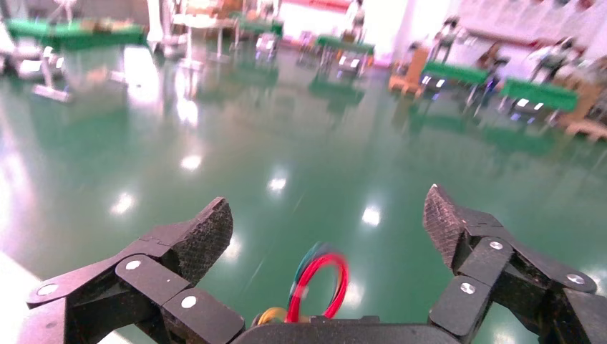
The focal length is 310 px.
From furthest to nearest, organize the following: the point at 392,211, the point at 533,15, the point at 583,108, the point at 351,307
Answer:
1. the point at 533,15
2. the point at 583,108
3. the point at 392,211
4. the point at 351,307

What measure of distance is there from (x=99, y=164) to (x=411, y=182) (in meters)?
2.457

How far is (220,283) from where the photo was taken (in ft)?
4.987

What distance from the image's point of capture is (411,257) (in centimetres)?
187.5

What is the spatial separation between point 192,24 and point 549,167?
5.344 meters

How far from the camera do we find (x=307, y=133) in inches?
128.69

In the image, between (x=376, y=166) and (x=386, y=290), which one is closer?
(x=386, y=290)

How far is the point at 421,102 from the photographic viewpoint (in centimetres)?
520.8

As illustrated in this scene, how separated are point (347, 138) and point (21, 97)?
3.233m

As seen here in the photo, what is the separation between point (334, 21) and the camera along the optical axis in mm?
7580

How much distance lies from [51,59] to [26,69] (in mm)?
251

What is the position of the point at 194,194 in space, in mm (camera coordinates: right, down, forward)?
(-747, 128, 2093)

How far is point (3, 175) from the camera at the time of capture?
1.977 meters

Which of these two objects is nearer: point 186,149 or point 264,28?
point 186,149

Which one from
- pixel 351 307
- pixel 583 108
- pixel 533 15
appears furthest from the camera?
pixel 533 15

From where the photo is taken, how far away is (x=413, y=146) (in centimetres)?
342.1

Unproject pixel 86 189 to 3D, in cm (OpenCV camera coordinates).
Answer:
(-140.1, 8.9, 197.6)

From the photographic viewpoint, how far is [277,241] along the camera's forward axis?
183.3cm

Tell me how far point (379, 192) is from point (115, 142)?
2173 mm

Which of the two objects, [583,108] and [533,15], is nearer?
[583,108]

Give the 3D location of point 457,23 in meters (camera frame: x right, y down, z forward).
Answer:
(3.372, -3.389, 6.896)

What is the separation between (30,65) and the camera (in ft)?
10.821

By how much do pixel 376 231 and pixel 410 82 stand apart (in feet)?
16.027
